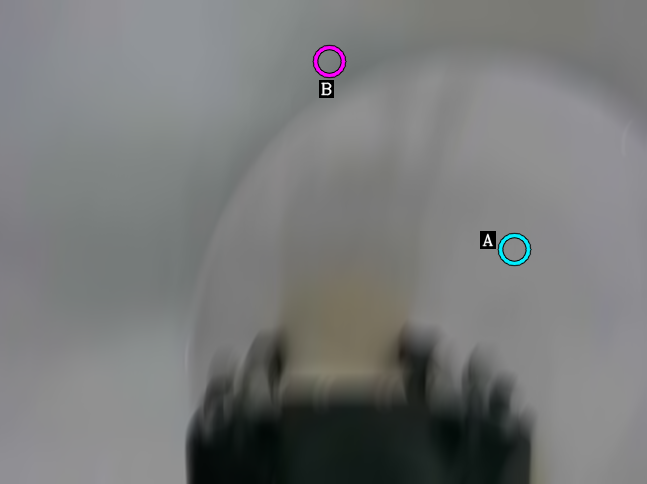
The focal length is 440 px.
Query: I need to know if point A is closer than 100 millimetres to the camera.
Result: no
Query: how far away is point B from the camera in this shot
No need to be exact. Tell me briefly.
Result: Measured from the camera, point B is 238 millimetres away.
